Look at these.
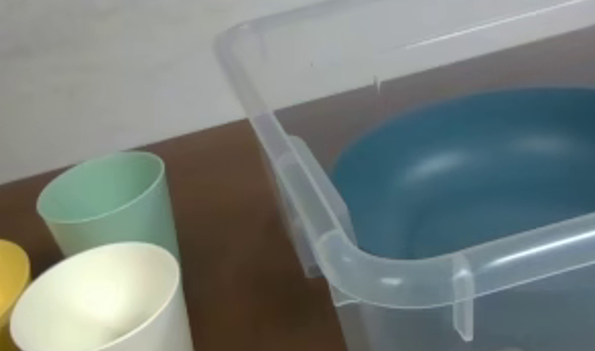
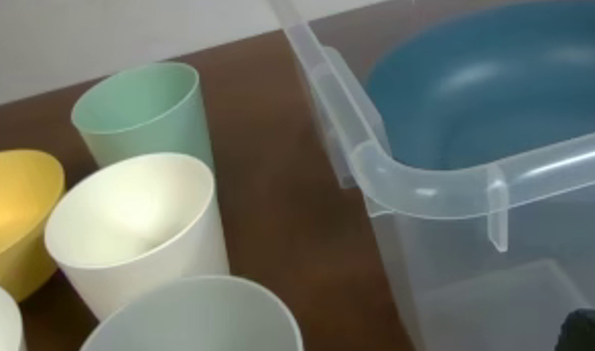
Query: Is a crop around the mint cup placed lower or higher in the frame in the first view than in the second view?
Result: lower
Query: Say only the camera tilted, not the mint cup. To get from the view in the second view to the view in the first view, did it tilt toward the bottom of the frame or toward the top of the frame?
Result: toward the top of the frame
